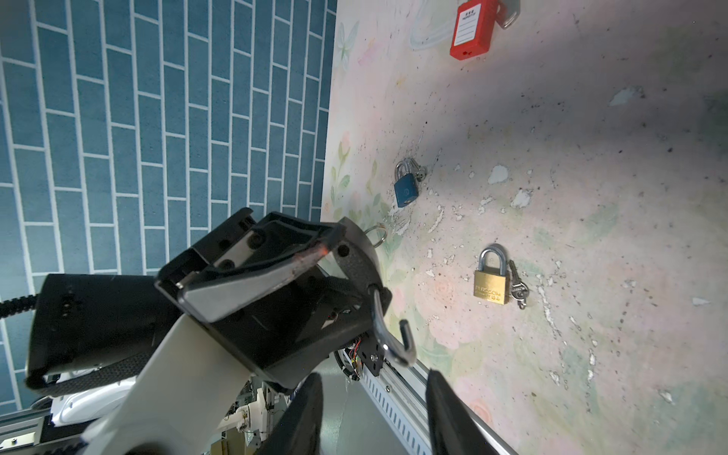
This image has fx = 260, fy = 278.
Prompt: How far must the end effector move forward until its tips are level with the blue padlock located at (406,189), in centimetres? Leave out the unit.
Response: 29.7

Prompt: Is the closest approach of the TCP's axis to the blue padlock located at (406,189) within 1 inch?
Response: No.

